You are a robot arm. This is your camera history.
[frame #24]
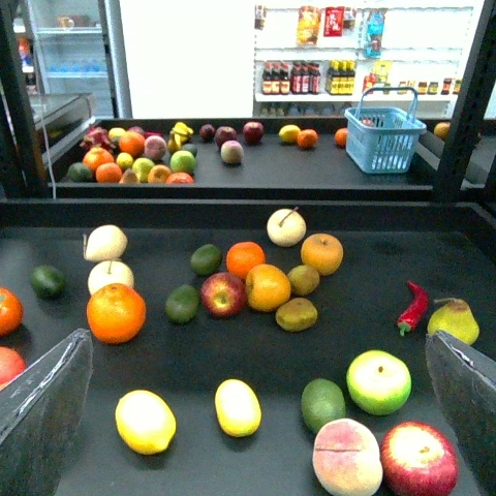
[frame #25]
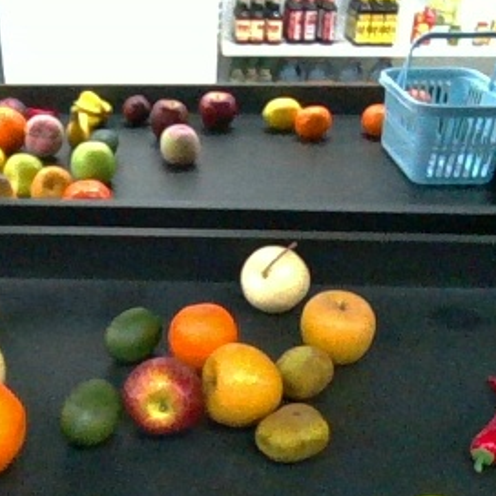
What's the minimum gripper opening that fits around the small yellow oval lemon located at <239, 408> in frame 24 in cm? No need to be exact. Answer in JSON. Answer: {"result_cm": 6}
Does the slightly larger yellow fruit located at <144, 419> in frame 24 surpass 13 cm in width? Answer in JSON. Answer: {"result": false}
